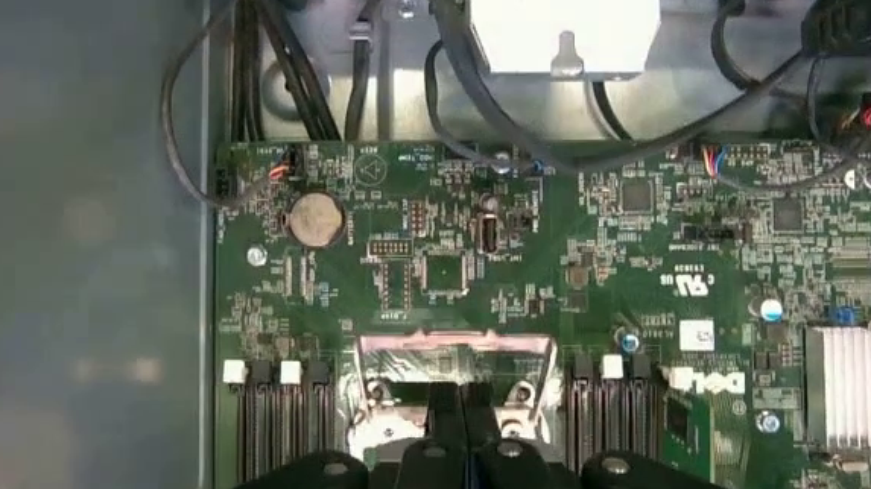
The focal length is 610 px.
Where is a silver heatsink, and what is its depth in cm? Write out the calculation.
Position in the image: (859, 368)
Opposite edges: (860, 328), (860, 447)
Size in the image = 447 - 328 = 119 px
Actual size ≈ 4.3 cm
Depth = focal length × actual size / size in the image = 610 × 4.3 / 119 = 22.0 cm
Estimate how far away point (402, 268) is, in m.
0.23
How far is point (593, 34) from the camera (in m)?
0.15
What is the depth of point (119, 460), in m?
0.17
